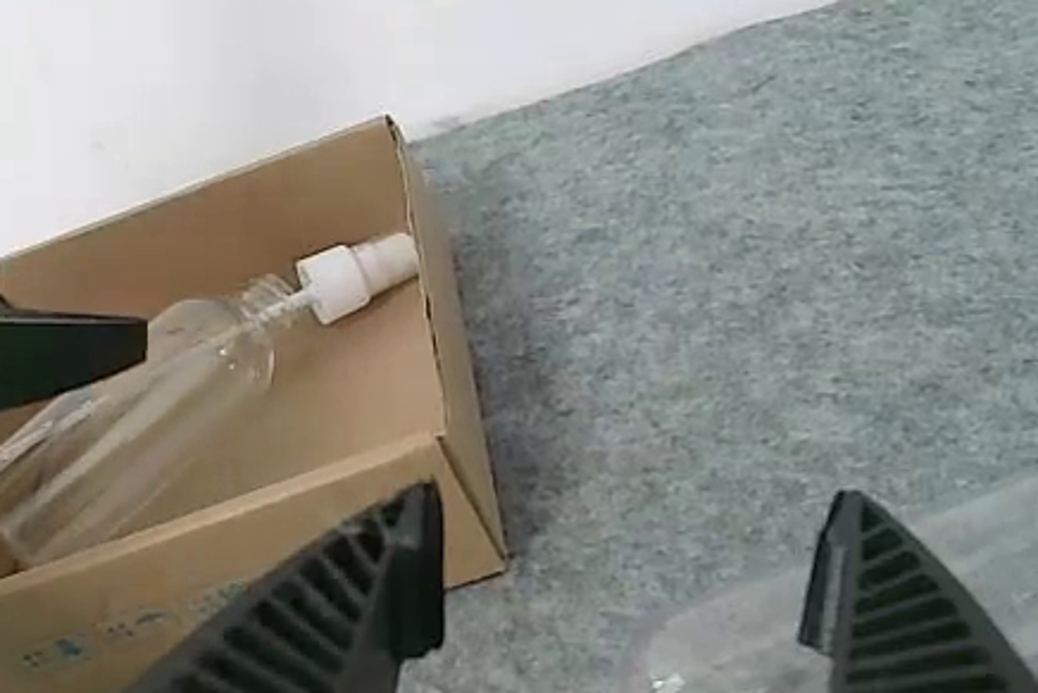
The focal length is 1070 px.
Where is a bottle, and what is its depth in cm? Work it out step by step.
Pixel: (94, 465)
Edges: (7, 544), (388, 236)
Size in the image = sqrt((388 - 7)**2 + (544 - 236)**2) = 490 px
True size ~ 16.4 cm
Depth = focal length * true size / size in the image = 1070 * 16.4 / 490 = 35.8 cm
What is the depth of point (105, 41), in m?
0.478
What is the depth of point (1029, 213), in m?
0.327
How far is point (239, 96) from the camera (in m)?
0.500
